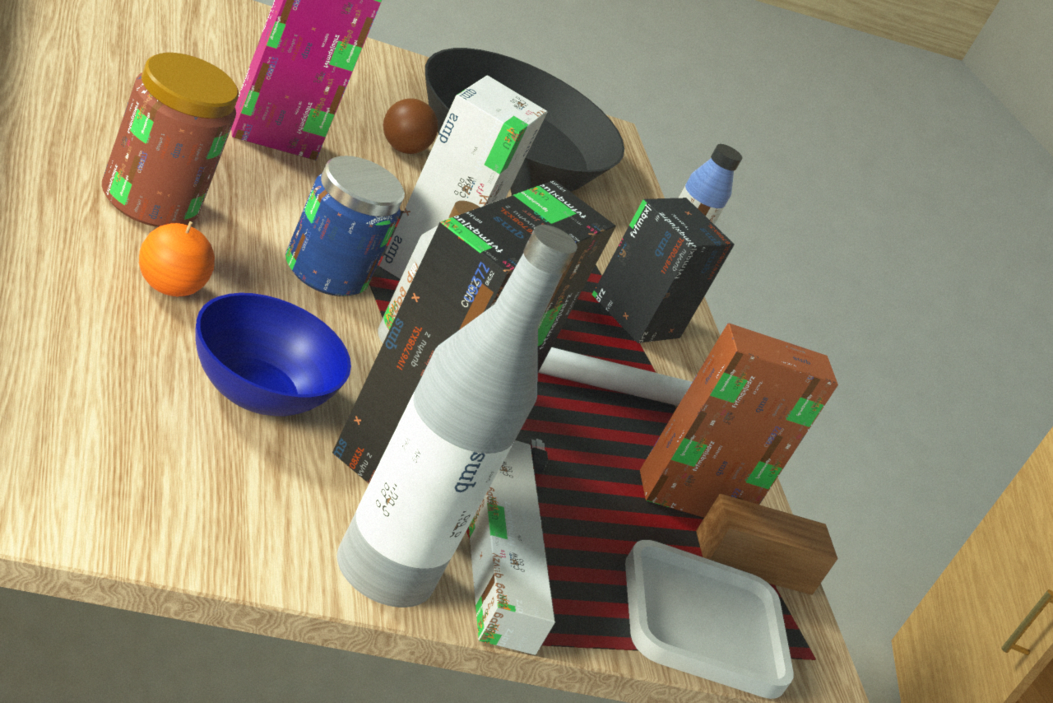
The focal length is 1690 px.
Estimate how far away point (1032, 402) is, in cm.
359.2
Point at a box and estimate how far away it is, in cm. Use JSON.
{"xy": [737, 422], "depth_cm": 139.1}
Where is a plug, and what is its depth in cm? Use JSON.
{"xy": [539, 455], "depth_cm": 139.5}
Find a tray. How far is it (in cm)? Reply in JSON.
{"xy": [707, 619], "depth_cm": 133.3}
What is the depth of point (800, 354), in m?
1.389
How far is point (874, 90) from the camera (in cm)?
479.9
